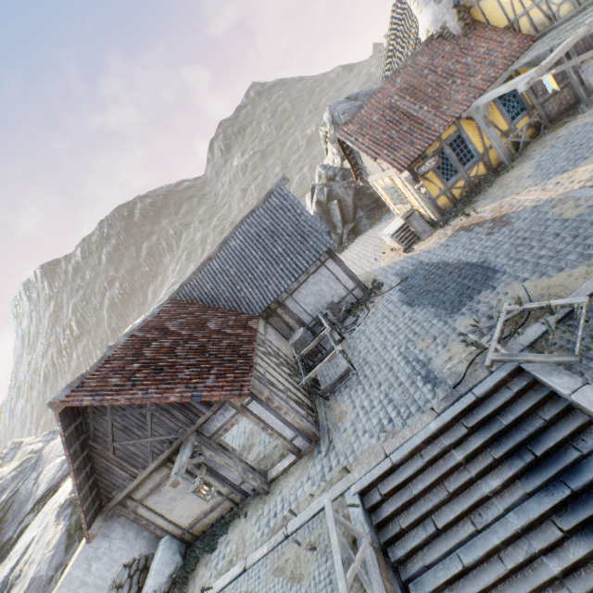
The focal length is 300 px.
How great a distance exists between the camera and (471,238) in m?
10.3

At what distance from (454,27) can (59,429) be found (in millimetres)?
19021

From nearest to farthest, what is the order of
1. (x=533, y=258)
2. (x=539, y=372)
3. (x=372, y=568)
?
(x=372, y=568) < (x=539, y=372) < (x=533, y=258)

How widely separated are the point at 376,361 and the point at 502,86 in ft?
32.6

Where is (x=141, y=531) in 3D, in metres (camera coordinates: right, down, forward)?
(-4.76, 7.20, 9.09)

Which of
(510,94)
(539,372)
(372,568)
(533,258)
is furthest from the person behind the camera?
(510,94)

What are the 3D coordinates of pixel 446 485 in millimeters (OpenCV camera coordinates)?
(2957, 3726, 5859)

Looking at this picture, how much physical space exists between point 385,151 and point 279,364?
9486 millimetres

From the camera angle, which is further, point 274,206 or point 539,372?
point 274,206

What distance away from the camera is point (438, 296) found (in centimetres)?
934

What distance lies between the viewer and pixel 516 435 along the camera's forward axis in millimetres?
5586

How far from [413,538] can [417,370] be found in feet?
11.7

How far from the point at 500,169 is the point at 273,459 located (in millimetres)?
14197

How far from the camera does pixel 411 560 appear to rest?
5727mm

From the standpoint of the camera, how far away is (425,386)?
7227 mm

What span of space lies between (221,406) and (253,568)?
3822mm

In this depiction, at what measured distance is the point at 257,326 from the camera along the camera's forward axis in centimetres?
1088

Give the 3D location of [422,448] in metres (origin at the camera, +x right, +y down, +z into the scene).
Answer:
(2.68, 3.26, 6.33)

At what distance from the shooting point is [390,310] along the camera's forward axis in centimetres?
1082

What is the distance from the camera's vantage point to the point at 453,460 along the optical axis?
5.90 metres

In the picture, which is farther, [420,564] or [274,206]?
[274,206]

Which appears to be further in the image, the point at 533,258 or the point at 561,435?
the point at 533,258

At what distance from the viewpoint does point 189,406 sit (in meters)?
7.64
